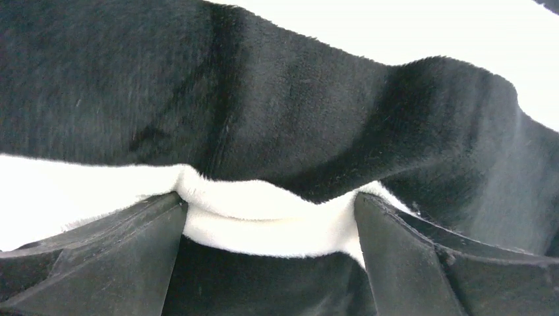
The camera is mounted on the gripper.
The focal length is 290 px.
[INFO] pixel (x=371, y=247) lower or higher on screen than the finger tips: Lower.
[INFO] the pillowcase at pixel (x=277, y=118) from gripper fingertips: 4 cm.
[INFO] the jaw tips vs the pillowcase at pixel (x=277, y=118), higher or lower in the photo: Lower.
